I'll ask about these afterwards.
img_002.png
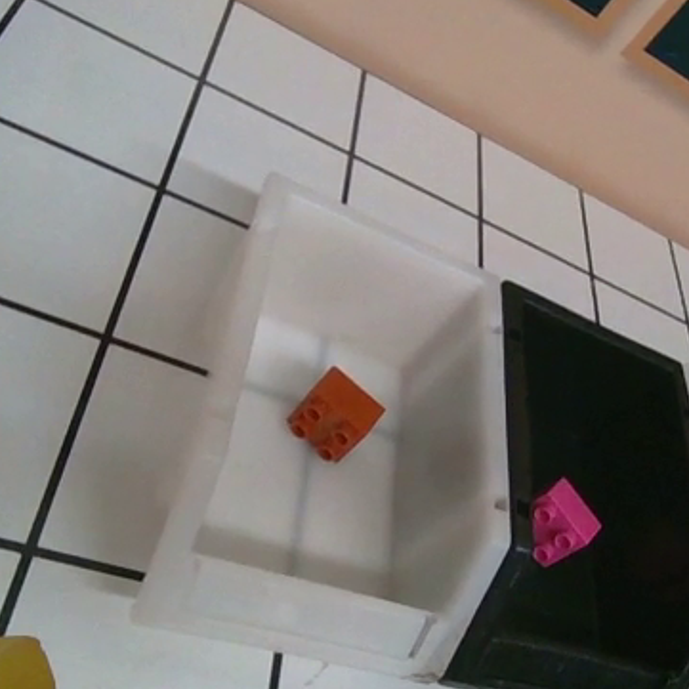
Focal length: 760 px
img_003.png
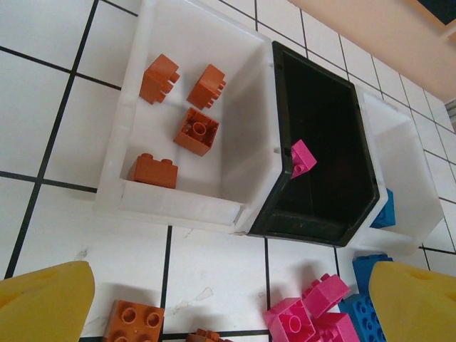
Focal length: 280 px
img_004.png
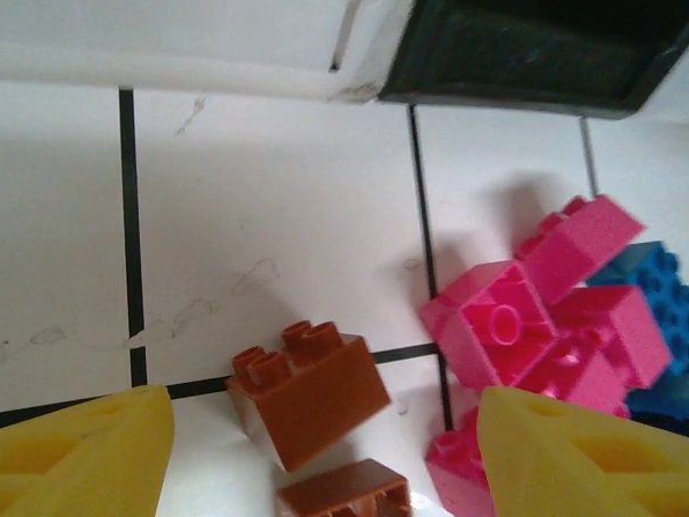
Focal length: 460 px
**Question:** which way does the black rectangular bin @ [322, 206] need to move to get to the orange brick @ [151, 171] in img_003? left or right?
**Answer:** left

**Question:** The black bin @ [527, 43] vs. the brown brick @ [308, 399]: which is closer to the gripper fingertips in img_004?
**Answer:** brown brick

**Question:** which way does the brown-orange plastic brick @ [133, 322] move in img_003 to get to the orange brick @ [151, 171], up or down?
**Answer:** up

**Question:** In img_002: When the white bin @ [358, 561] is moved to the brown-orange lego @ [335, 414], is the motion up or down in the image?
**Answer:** up

